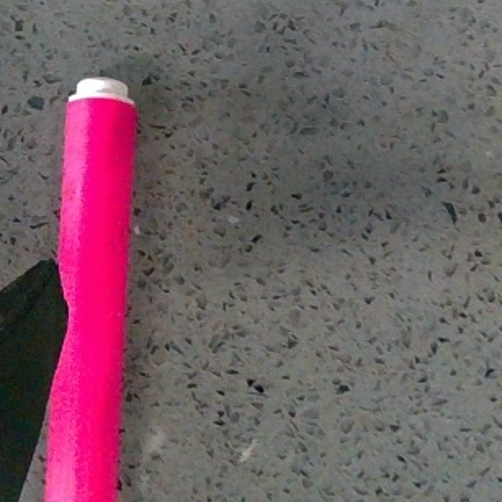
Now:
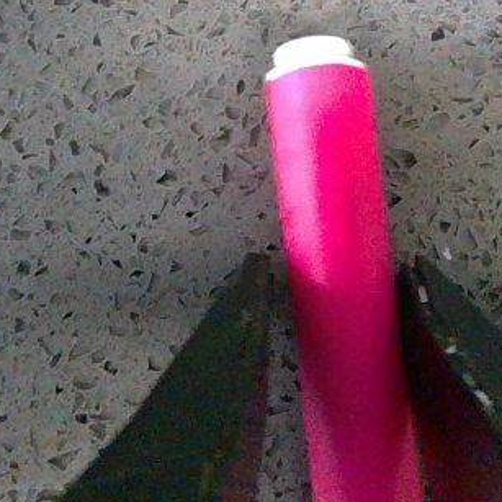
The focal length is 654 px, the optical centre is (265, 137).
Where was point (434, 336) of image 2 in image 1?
on the gripper
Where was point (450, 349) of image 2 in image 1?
on the gripper
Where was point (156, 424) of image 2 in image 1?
on the gripper
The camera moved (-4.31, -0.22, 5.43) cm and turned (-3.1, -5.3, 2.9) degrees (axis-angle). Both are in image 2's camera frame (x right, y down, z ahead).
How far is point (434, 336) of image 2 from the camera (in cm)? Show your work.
Match in image 1: it moves with the camera, so can't triangulate
Estimated depth ≈ 8.0 cm
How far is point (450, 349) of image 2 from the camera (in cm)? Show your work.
Match in image 1: it moves with the camera, so can't triangulate
Estimated depth ≈ 7.6 cm
